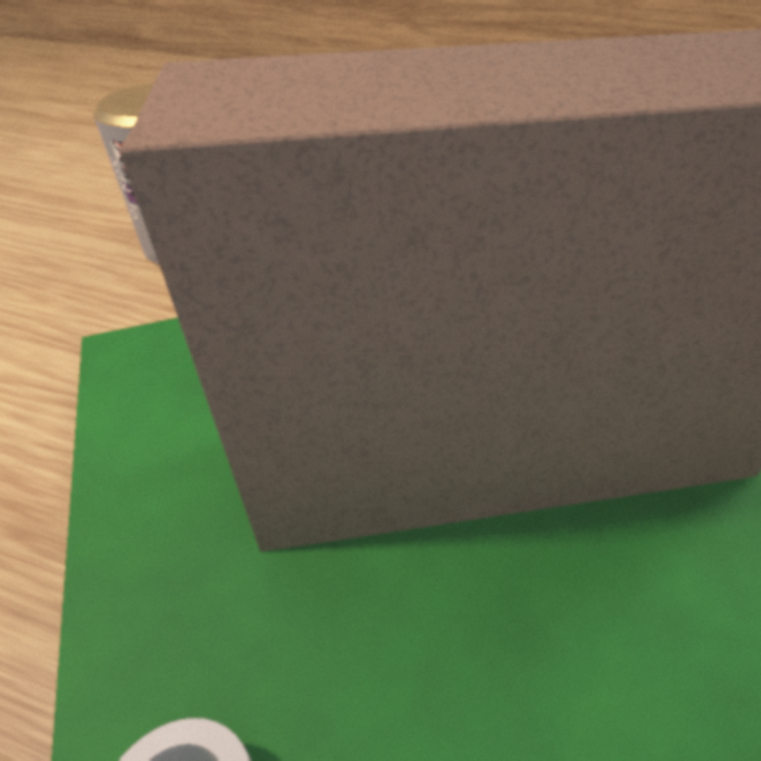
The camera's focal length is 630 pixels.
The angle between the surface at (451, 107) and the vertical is 90°.
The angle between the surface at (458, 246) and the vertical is 0°.
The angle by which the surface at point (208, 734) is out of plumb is 90°.
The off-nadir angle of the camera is 48°.
